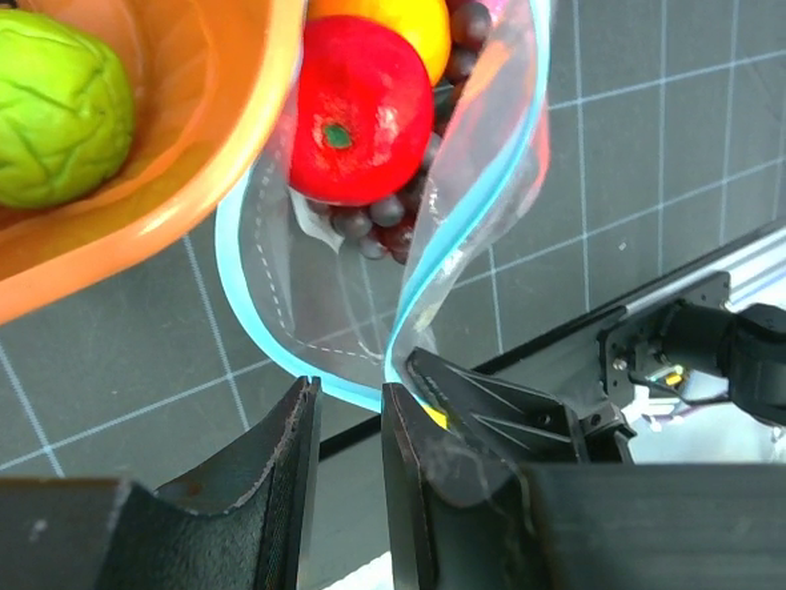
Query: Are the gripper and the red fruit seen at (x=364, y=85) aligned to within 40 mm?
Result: Yes.
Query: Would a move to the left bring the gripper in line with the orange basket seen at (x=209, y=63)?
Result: Yes.
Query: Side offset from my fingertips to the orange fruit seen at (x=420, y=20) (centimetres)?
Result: Right: 3.2 cm.
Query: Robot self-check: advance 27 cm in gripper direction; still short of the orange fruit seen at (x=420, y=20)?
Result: No.
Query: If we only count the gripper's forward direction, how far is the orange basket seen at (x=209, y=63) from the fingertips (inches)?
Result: 3.4 in.
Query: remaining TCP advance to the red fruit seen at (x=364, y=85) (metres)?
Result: 0.121 m.
